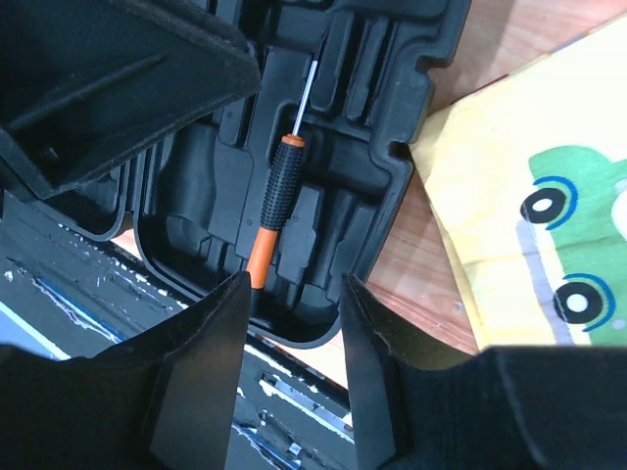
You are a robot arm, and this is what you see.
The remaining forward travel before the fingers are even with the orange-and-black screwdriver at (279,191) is 0.05 meters.
